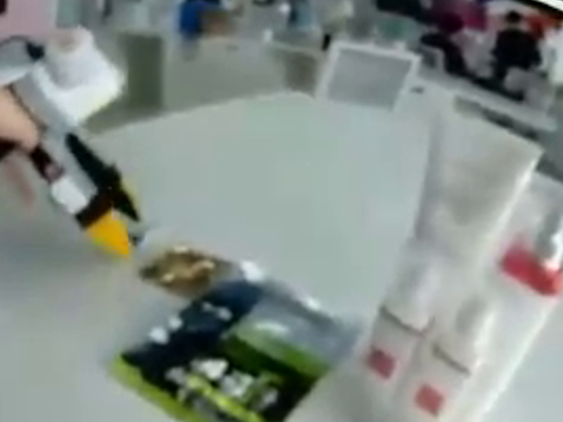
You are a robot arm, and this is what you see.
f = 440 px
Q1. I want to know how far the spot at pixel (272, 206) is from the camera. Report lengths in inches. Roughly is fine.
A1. Around 20 in

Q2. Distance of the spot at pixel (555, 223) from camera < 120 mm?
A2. No

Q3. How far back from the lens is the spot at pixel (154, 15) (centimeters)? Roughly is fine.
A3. Around 289 cm

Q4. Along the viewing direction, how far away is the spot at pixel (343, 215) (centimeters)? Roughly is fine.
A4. Around 52 cm

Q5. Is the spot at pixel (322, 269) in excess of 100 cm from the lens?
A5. No

